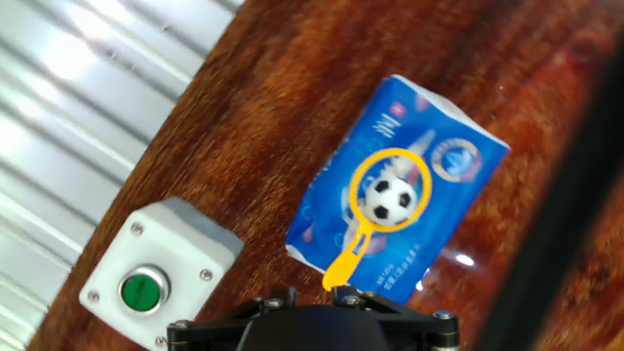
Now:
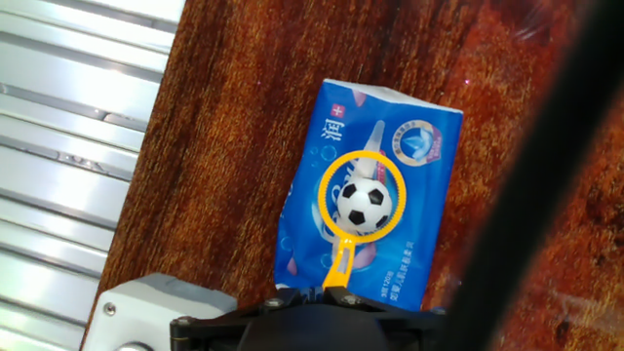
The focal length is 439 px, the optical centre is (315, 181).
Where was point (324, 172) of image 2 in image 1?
[363, 160]
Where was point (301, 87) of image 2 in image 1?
[366, 67]
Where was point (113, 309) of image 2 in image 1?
[140, 230]
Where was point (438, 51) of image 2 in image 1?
[504, 75]
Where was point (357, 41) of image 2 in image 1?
[434, 40]
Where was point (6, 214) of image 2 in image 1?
[45, 96]
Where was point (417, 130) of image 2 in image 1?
[462, 149]
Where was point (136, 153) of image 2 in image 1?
[189, 75]
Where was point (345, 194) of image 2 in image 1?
[377, 188]
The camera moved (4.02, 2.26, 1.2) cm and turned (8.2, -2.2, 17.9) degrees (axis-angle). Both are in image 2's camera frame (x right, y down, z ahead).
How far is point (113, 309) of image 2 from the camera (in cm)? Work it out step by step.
Same point in image 1: (140, 230)
Lens distortion: small
Without the rotation = (140, 230) rotated by (-8.2, 2.2, -17.9) degrees = (187, 344)
Disparity in x = 187 - 113 = 74 px
Pixels from centre = 187 - 315 = -128 px
Depth = (focal length * move right - pixels from centre * move ahead) / disparity = (439 * 4.02 - (-128) * 1.2) / 74 = (1764.78 - (-153.6)) / 74 = 1918.38 / 74 = 25.9 cm
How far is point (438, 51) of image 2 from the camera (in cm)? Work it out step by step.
Same point in image 1: (504, 75)
Lens distortion: small
Without the rotation = (504, 75) rotated by (-8.2, 2.2, -17.9) degrees = (486, 84)
Disparity in x = 486 - 438 = 48 px
Pixels from centre = 486 - 315 = 171 px
Depth = (focal length * move right - pixels from centre * move ahead) / disparity = (439 * 4.02 - 171 * 1.2) / 48 = (1764.78 - 205.2) / 48 = 1559.58 / 48 = 32.5 cm
